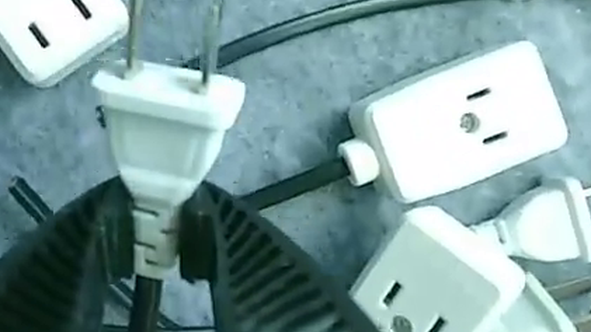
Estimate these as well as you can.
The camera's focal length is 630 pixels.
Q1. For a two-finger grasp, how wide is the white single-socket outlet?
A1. 31mm.

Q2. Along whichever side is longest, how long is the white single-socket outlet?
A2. 50mm.

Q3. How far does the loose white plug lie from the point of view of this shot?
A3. 176mm.

